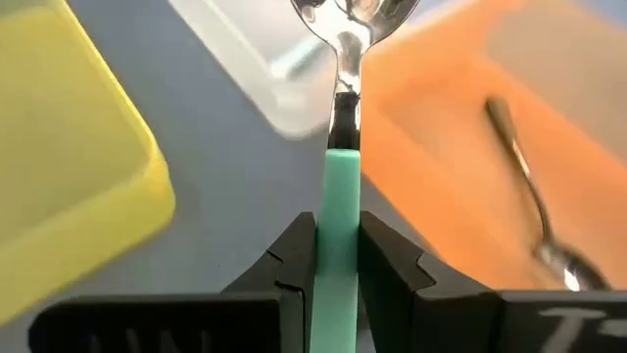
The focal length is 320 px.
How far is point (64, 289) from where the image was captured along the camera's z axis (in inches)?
6.75

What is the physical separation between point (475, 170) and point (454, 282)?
18.6cm

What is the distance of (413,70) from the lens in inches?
8.96

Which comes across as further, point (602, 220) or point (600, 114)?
point (600, 114)

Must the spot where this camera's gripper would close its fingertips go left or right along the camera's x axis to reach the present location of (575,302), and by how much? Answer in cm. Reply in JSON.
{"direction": "right", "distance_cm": 1.9}

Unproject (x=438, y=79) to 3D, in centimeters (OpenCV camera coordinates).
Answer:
(10.2, -7.9, 25.8)

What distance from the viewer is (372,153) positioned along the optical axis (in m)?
0.222

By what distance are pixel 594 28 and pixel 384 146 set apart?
0.279 m

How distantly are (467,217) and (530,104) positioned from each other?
4.86 inches

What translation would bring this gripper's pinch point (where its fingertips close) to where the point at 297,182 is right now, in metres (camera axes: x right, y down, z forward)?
(-0.021, -0.014, 0.102)

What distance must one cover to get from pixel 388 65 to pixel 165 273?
0.183 meters

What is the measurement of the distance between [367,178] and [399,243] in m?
0.138

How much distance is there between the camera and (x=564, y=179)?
0.227 metres

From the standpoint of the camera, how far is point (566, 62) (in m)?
0.290

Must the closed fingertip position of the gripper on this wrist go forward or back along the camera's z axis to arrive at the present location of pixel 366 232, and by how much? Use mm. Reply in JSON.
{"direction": "back", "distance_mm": 21}

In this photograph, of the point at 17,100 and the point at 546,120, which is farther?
the point at 546,120

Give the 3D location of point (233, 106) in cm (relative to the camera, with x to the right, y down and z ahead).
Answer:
(-5.9, -5.2, 23.7)

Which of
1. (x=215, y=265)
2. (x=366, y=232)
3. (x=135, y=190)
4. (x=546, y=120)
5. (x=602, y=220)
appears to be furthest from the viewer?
(x=546, y=120)

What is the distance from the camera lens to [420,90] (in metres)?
0.252

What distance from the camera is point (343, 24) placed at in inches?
4.40

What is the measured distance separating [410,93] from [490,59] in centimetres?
9.3

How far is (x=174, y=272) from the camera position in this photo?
0.180m

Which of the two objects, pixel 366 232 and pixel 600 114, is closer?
pixel 366 232

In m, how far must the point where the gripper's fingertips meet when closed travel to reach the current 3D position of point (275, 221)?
0.095

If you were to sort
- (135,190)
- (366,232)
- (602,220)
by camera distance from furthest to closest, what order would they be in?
1. (602,220)
2. (135,190)
3. (366,232)

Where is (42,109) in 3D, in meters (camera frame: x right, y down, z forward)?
(-0.192, -0.048, 0.222)

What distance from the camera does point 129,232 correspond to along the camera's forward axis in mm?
176
